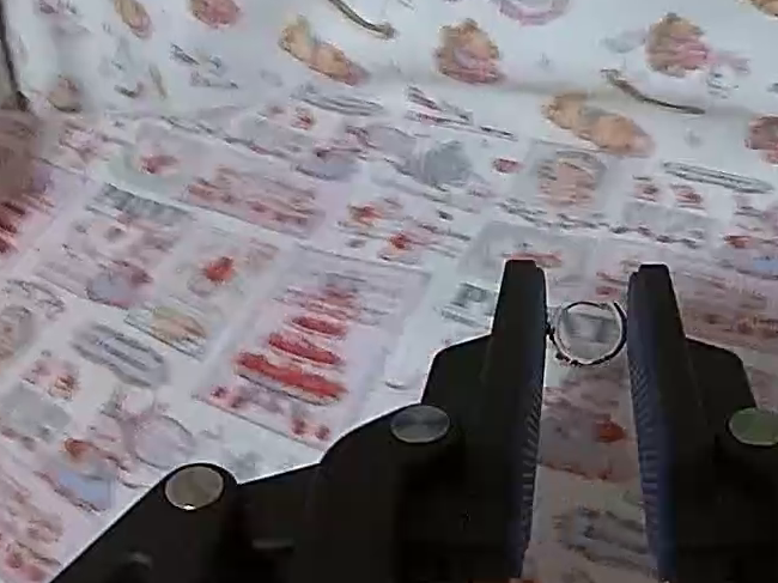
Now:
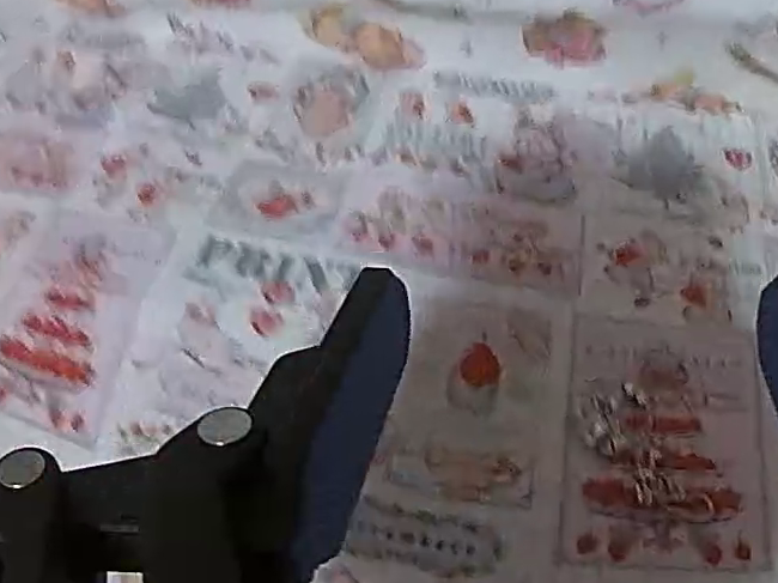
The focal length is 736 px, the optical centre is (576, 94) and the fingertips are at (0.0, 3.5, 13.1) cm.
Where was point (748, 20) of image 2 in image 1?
out of view
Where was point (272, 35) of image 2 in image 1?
[511, 114]
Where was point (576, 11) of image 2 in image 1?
out of view
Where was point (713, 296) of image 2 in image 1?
out of view
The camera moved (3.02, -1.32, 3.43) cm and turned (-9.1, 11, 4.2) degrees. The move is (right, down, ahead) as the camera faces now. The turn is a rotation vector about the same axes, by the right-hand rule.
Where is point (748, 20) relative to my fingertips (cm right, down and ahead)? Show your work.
In image 1: out of view, so can't triangulate
Depth by eye ≈ 24.6 cm
Right of the camera ≈ 5.9 cm
Down from the camera ≈ -2.5 cm
From the fingertips = (right, down, depth) − fingertips = (5.9, -2.5, 24.6) − (0.0, 3.5, 13.1) = (5.9, -6.0, 11.5) cm
Between the fingers? no
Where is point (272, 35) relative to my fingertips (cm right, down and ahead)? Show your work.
In image 1: (511, 114)
Lens distortion: too large to triangulate
Depth by eye ≈ 26.6 cm
Right of the camera ≈ -11.7 cm
Down from the camera ≈ -2.3 cm
From the fingertips = (right, down, depth) − fingertips = (-11.7, -2.3, 26.6) − (0.0, 3.5, 13.1) = (-11.7, -5.8, 13.5) cm
Between the fingers? no
